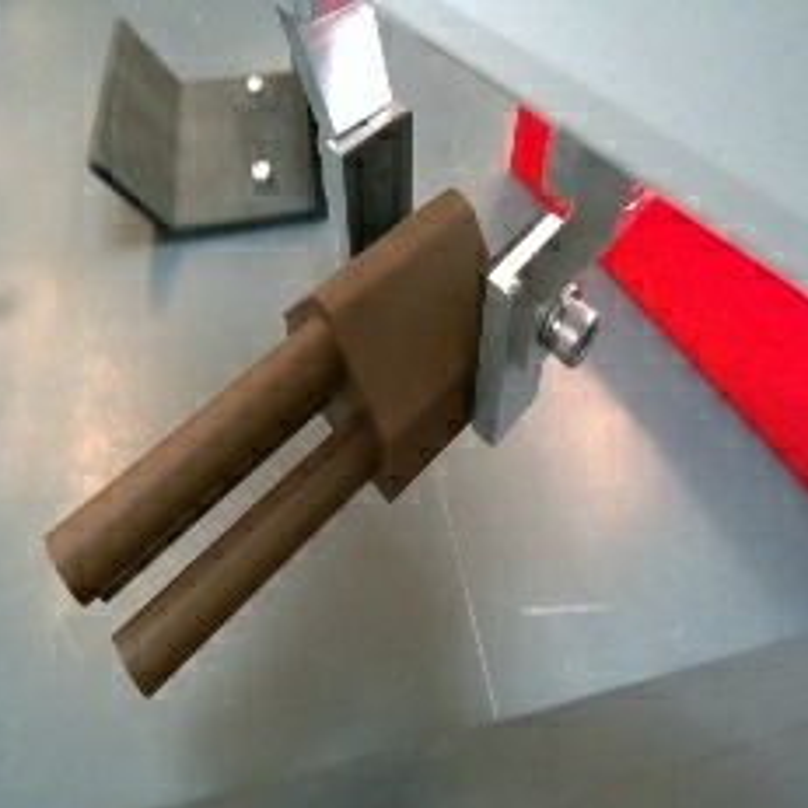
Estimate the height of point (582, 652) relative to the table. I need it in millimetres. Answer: Approx. 0 millimeters
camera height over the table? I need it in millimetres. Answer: Approx. 168 millimeters
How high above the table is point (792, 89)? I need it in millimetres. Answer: Approx. 143 millimeters
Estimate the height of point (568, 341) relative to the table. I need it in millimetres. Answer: Approx. 89 millimeters
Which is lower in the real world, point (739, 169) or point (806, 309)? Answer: Point (806, 309)
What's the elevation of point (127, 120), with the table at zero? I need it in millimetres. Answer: Approx. 29 millimeters
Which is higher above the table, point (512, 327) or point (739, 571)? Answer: Point (512, 327)
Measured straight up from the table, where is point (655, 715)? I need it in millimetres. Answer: Approx. 20 millimeters
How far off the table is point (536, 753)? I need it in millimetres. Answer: Approx. 21 millimeters
